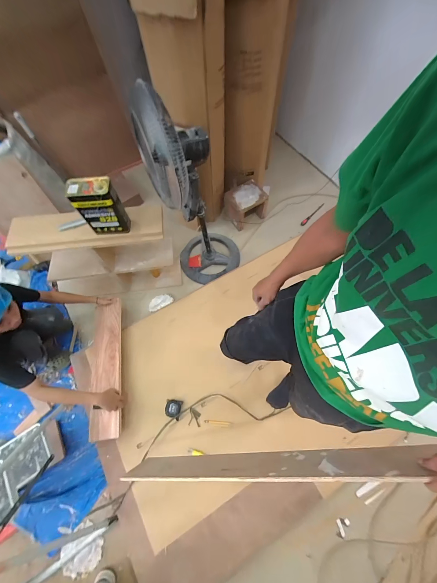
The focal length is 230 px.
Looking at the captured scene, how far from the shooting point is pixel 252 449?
1.14 m

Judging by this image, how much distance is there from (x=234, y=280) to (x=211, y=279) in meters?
0.18

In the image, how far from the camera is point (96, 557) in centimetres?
104.7

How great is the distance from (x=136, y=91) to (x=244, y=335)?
79.3 cm

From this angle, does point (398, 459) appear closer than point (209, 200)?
Yes

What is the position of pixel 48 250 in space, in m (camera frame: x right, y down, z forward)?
(-0.793, -0.193, 1.073)

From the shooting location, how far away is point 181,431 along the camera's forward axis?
116.6 centimetres

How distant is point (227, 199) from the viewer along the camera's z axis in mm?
1744

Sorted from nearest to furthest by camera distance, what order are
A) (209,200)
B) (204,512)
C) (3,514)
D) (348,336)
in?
1. (348,336)
2. (3,514)
3. (204,512)
4. (209,200)

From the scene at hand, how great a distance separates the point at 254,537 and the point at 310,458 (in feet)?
2.50

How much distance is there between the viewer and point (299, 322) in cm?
52.3

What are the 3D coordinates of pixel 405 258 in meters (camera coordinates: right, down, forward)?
(0.172, -0.030, 0.211)

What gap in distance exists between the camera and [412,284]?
8.31 inches

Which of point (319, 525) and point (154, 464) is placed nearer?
point (154, 464)

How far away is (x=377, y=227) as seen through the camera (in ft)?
0.74

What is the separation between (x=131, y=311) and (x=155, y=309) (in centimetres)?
16.5

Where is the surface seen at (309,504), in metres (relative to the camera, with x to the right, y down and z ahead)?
(0.444, 1.041, 1.129)

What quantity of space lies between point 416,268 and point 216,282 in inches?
52.34

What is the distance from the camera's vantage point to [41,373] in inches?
52.50

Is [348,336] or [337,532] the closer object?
[348,336]

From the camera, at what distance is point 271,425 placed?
3.890ft

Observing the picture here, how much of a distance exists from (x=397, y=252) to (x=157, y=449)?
127.1cm

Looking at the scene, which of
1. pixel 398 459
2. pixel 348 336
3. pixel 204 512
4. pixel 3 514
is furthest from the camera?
pixel 204 512
